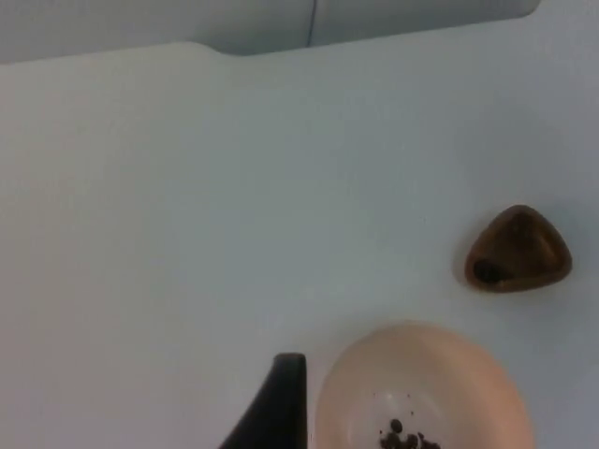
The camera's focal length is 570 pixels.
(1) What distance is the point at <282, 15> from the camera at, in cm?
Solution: Somewhere near 59 centimeters.
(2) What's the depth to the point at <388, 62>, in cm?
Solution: I'd estimate 61 centimeters.
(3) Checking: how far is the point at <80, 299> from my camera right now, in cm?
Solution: The point at <80, 299> sits about 46 centimeters away.
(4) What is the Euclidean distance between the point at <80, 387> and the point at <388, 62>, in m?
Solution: That's roughly 0.43 meters.
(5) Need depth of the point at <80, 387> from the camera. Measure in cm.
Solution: The camera is 43 centimeters from the point at <80, 387>.
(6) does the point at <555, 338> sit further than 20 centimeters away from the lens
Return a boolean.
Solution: true
